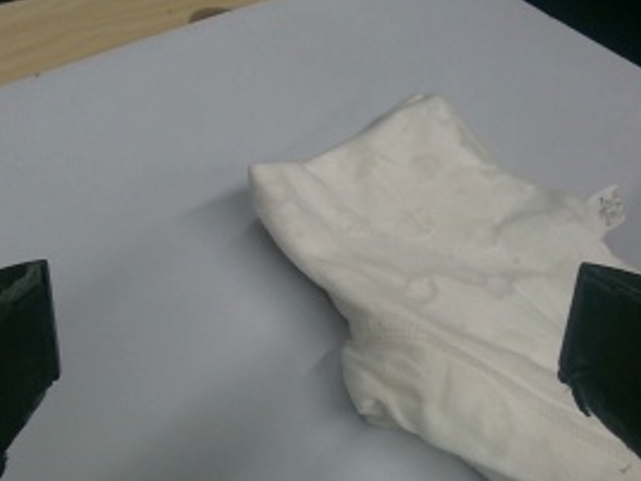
farther from lens, point (x=332, y=341) or point (x=582, y=165): point (x=582, y=165)
Euclidean distance the cloth seen at (x=458, y=305) to point (x=110, y=91): 19cm
camera depth of the cloth seen at (x=458, y=305): 20cm
direct distance point (x=287, y=360)–point (x=215, y=363): 3cm
range to point (x=198, y=455): 16cm
point (x=287, y=360) observed depth: 19cm
dist point (x=332, y=341) to point (x=198, y=455): 7cm
